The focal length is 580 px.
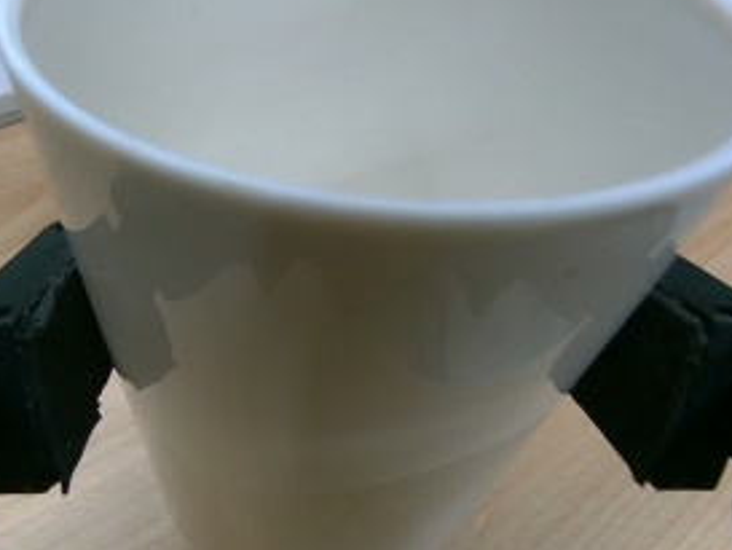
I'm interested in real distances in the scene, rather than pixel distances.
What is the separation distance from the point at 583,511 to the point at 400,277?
0.474ft

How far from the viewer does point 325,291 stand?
0.041 metres

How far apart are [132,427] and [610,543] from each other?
0.126 metres

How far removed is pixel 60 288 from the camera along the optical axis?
0.217 feet

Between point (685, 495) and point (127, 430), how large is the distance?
150 mm

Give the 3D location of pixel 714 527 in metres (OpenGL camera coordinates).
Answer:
(0.088, -0.064, -0.162)

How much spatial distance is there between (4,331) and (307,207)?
0.043 metres

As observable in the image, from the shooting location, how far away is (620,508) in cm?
16.2

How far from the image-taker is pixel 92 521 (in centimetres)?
13.6

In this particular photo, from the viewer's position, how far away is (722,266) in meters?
0.236

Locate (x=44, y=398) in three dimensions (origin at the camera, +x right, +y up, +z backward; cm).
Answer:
(-3.7, -1.4, -6.2)

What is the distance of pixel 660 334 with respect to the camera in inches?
2.97

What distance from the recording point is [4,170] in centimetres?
21.3

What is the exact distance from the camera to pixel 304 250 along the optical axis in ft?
0.124

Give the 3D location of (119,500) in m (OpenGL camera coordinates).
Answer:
(-0.062, -0.057, -0.140)

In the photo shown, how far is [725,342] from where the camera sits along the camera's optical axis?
0.232 feet
